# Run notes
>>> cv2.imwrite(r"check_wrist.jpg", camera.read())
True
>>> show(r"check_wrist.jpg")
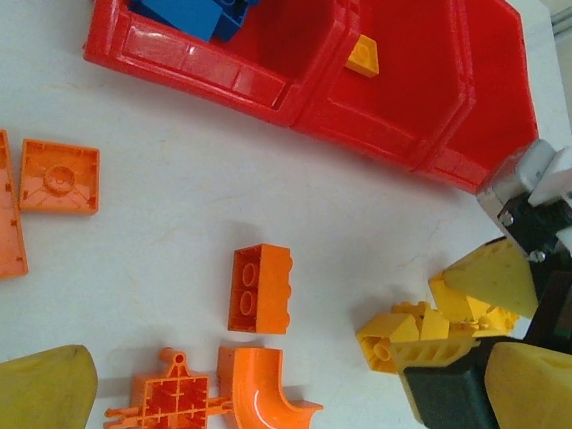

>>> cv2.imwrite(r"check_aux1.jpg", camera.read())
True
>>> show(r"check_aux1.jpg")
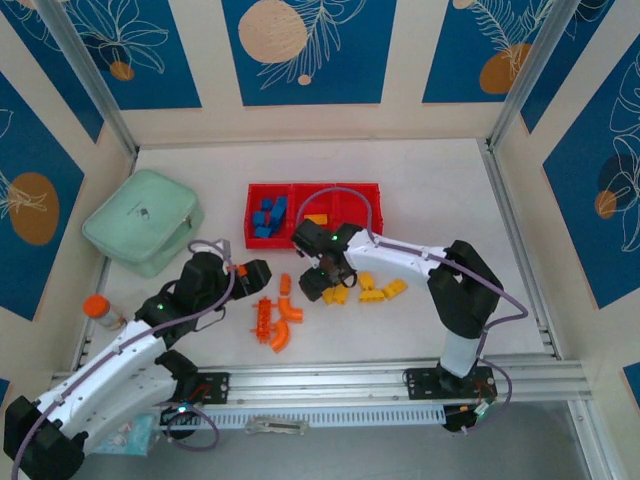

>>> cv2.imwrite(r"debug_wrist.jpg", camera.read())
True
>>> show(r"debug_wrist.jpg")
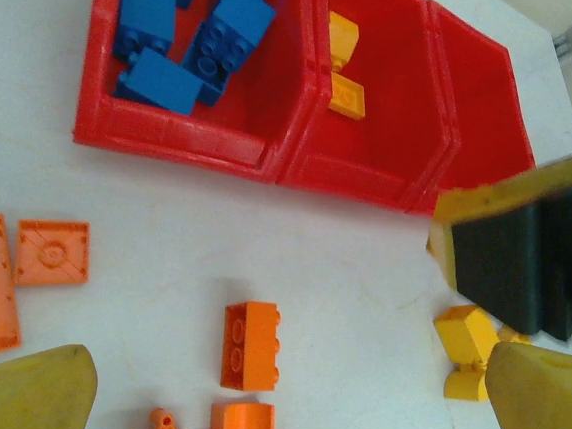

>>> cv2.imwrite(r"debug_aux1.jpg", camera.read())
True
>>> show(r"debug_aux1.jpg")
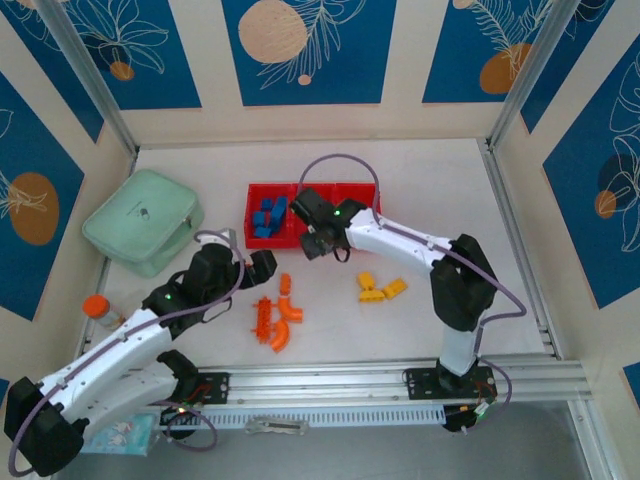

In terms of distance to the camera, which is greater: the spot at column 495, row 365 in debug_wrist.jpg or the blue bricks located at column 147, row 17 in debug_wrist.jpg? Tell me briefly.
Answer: My answer is the blue bricks located at column 147, row 17 in debug_wrist.jpg.
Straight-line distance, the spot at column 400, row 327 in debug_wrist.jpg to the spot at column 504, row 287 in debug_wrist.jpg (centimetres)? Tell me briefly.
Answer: It comes to 16.5 cm.
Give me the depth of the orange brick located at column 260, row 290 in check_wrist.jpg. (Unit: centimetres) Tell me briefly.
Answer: The orange brick located at column 260, row 290 in check_wrist.jpg sits about 20.9 cm away.
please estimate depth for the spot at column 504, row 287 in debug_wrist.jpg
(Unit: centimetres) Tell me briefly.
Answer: About 16.5 cm.
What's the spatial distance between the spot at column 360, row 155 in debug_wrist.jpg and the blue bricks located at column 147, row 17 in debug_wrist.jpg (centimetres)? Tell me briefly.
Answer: 19.7 cm or so.
